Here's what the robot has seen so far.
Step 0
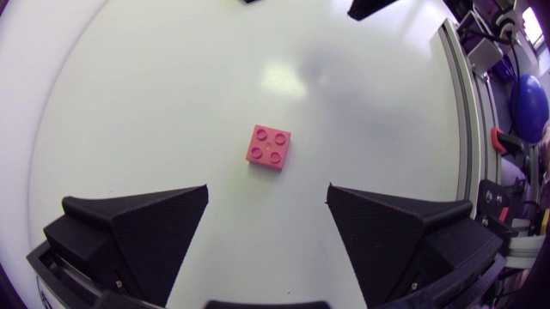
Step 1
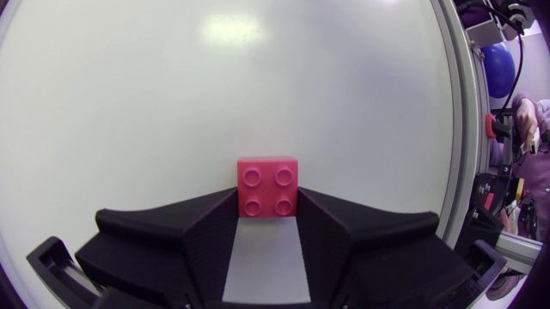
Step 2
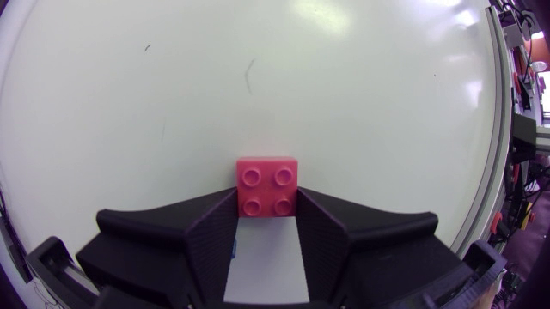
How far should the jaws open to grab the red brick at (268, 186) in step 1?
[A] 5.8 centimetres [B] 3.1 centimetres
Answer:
B
